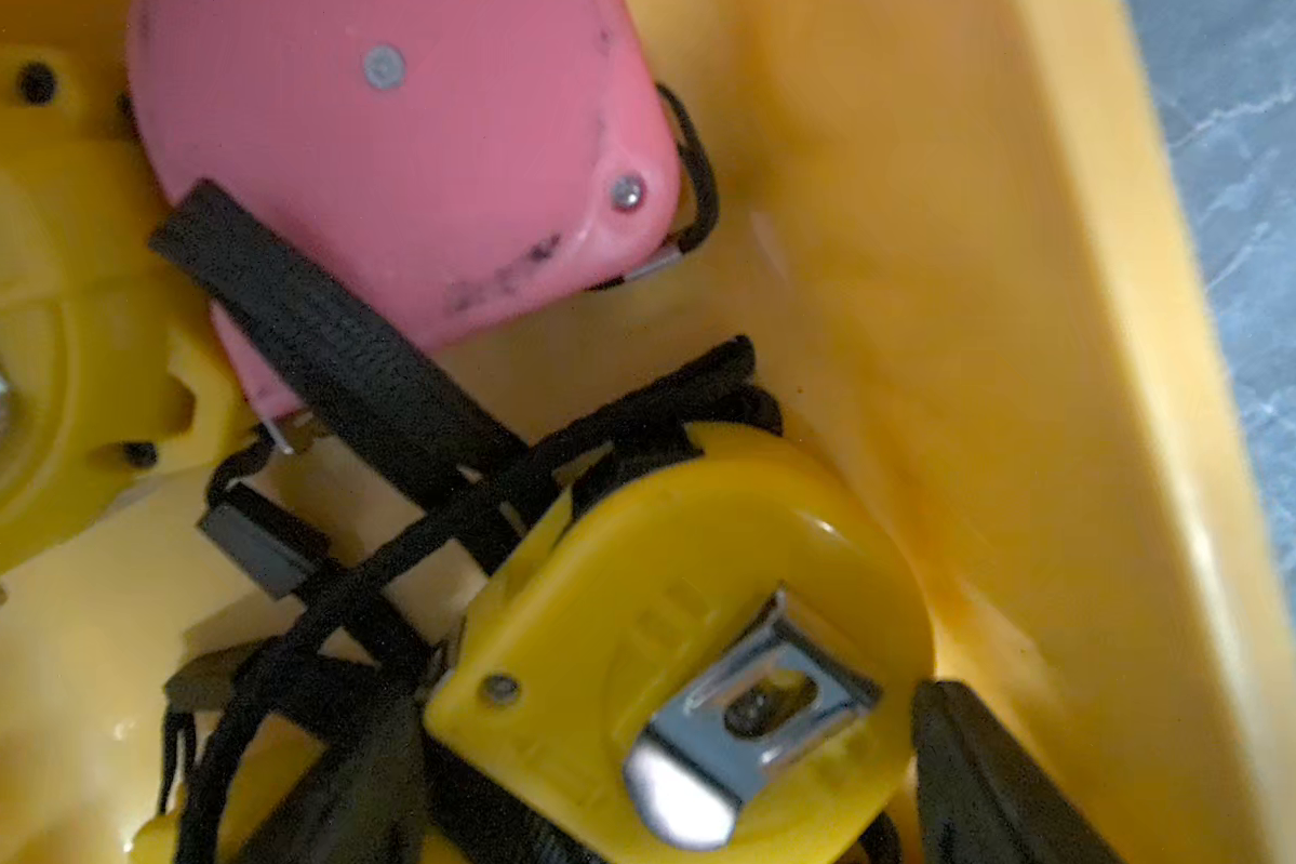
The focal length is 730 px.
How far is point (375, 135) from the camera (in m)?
0.079
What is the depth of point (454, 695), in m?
0.083
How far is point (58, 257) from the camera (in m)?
0.079
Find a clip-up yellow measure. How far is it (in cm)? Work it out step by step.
Pixel: (696, 636)
Endpoints: (531, 532), (892, 791)
Size in pixels = sqrt((892 - 531)^2 + (791 - 532)^2) = 444 px
True size ≈ 5.2 cm
Depth = focal length * true size / size in pixels = 730 * 5.2 / 444 = 8.5 cm
